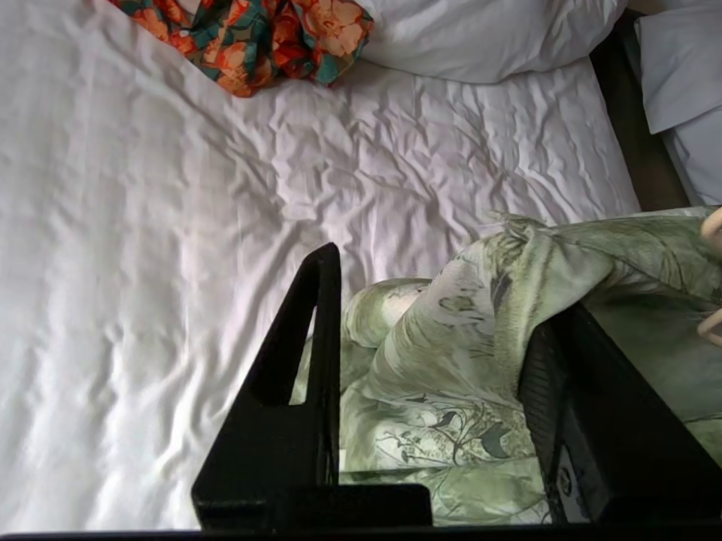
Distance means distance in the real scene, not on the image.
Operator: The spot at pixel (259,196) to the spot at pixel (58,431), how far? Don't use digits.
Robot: thirty-five centimetres
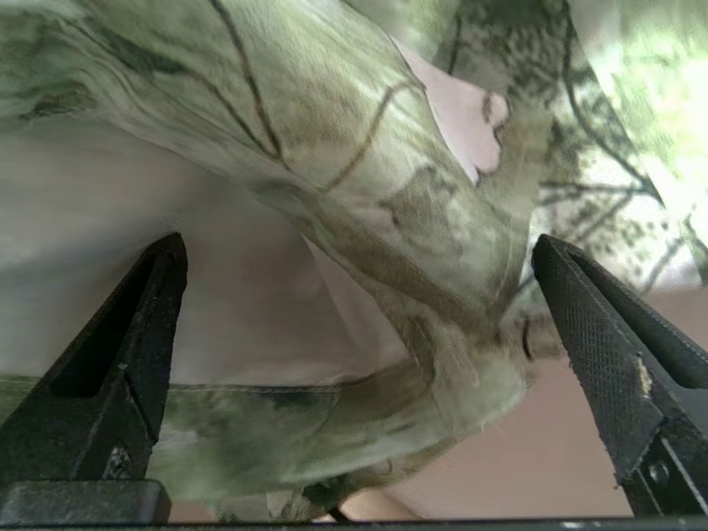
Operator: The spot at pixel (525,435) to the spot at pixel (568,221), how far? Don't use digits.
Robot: twelve centimetres
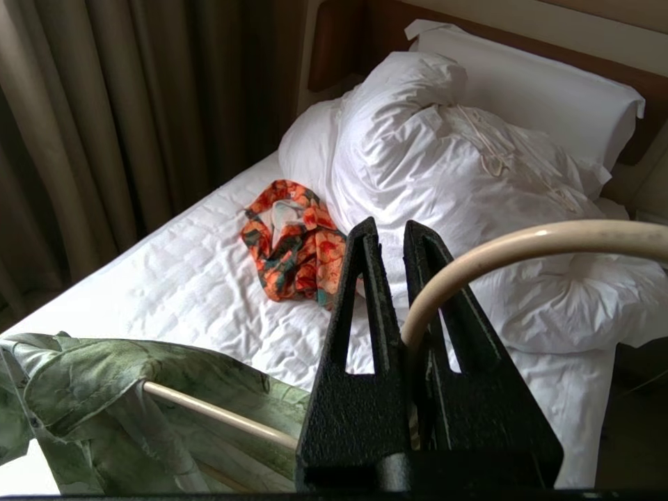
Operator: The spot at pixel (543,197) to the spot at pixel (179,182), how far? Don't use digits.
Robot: one hundred fifty-seven centimetres
